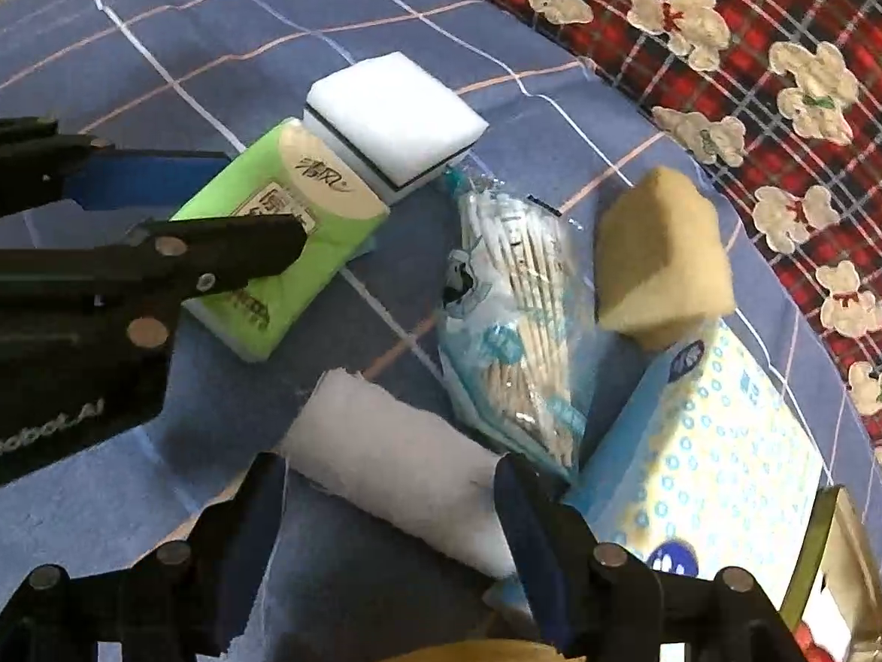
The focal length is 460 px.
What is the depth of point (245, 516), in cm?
8.5
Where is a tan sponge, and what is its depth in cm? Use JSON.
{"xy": [665, 275], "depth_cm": 15.2}
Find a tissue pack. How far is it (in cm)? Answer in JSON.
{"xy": [289, 173], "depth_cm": 13.7}
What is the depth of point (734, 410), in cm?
12.3
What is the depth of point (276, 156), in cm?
13.7
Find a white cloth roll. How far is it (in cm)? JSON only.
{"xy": [392, 458], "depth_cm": 11.6}
